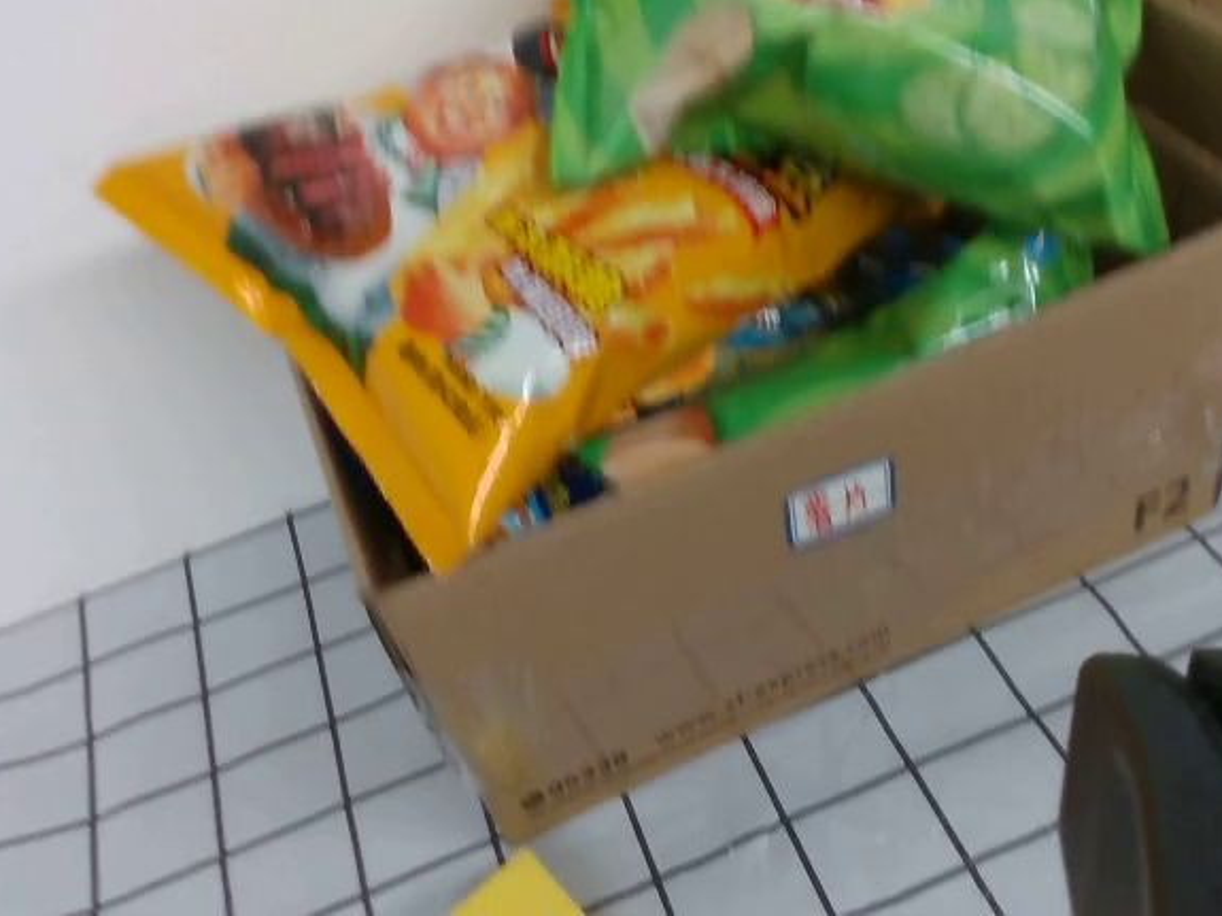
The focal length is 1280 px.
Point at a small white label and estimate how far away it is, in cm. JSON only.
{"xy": [857, 496], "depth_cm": 40.5}
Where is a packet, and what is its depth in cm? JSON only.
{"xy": [948, 54], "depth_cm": 38.1}
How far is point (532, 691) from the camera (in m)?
0.40
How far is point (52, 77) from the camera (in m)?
0.46
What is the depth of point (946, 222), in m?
0.46
